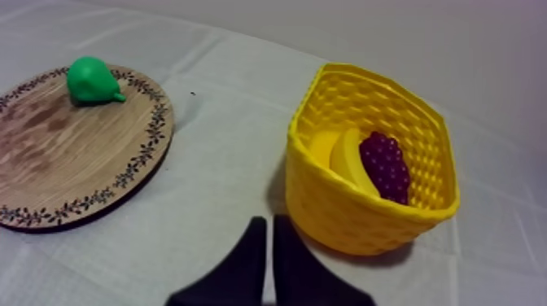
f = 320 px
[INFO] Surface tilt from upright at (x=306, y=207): 8 deg
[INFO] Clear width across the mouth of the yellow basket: 21.9 centimeters
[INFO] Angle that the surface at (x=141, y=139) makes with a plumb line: 80 deg
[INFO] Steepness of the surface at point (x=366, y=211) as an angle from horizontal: 83 deg
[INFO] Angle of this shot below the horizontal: 43 deg
